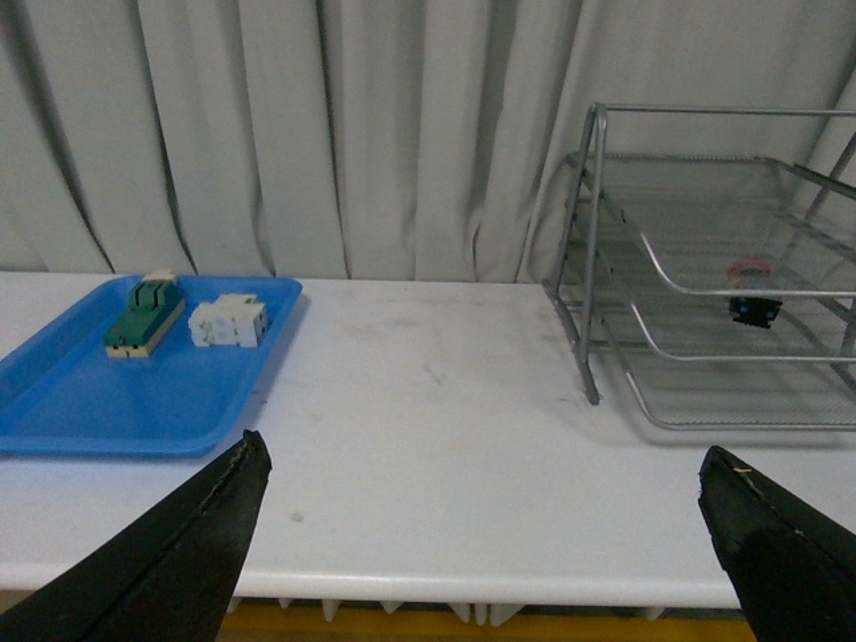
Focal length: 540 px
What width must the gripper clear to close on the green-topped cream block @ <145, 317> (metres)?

0.057 m

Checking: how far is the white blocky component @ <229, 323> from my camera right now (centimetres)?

58.5 cm

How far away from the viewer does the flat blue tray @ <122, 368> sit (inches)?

22.6 in

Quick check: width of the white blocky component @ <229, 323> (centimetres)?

8.3 cm

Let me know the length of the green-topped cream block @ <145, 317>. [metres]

0.113 m

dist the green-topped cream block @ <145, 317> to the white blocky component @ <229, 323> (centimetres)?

10.2 cm

